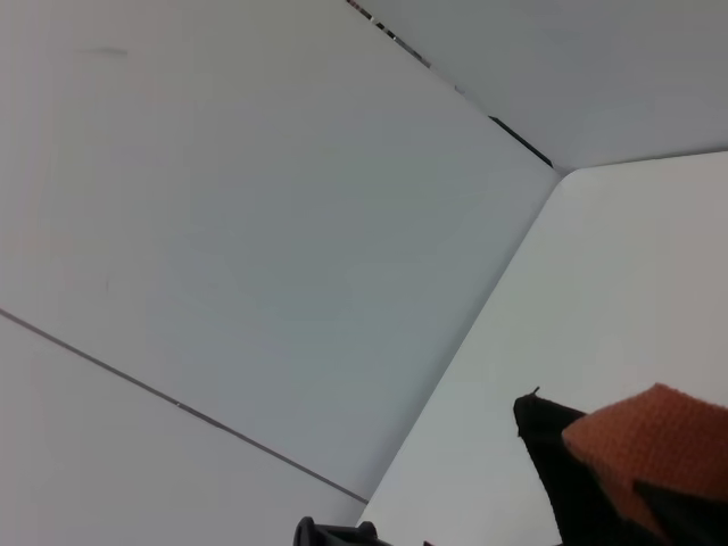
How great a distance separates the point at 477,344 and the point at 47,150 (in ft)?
1.40

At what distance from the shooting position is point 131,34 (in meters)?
0.60

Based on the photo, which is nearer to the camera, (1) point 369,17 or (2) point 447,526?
(2) point 447,526

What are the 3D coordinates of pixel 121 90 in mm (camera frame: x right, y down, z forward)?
(-216, -159, 599)

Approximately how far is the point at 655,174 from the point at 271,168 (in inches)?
13.44

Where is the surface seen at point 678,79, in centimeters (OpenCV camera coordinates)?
(21.6, -13.8, 49.0)

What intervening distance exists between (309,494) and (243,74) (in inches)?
16.16

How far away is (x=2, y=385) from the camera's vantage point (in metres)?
0.59

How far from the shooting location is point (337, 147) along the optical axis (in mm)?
667

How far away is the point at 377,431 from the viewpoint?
27.82 inches

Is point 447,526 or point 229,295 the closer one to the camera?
point 447,526

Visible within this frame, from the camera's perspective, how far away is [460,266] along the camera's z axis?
71.7cm

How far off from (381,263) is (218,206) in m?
0.17

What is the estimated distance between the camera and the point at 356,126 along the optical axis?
67.1cm

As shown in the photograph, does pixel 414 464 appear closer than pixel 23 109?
No

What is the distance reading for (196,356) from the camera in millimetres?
642

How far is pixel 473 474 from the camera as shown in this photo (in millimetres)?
568
